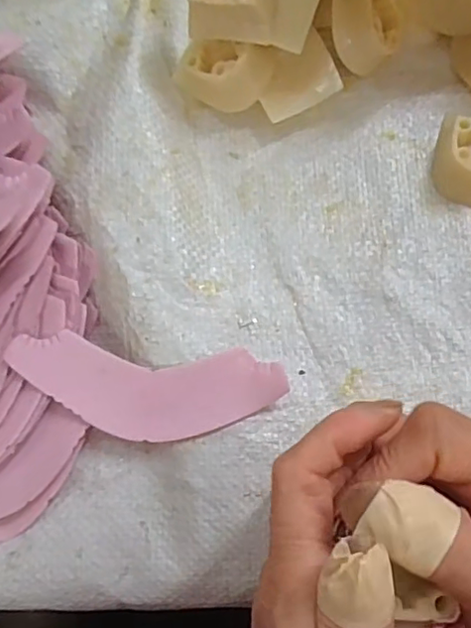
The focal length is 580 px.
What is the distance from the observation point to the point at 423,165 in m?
0.29

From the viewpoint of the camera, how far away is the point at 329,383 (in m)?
0.26

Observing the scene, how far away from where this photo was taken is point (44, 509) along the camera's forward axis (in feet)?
0.84

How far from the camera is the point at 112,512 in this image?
10.11 inches

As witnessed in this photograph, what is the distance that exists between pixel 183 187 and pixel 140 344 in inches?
3.11

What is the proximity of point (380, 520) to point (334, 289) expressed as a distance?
5.67 inches

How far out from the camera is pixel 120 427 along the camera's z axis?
252 millimetres

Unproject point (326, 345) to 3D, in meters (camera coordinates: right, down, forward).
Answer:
(0.043, 0.015, 0.269)

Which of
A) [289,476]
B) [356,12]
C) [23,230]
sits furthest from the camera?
[356,12]

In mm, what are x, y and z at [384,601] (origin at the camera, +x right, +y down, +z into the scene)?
(38, 74, 139)

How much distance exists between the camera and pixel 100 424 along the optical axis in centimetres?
25.3

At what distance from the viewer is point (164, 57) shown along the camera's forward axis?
1.023 feet

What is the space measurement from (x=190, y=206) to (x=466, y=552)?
0.20 metres

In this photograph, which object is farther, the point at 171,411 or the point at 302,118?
the point at 302,118

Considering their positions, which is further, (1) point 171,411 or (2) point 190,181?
(2) point 190,181

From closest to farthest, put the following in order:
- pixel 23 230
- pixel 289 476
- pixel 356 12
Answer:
pixel 289 476 < pixel 23 230 < pixel 356 12

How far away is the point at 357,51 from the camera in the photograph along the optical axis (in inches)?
11.32

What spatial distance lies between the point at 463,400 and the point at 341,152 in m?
0.14

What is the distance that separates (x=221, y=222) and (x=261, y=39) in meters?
0.08

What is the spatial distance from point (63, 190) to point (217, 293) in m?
0.09

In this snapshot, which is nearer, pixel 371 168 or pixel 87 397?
pixel 87 397

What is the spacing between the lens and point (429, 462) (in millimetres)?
160

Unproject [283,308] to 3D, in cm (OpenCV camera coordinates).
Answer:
(2.3, -0.2, 27.8)
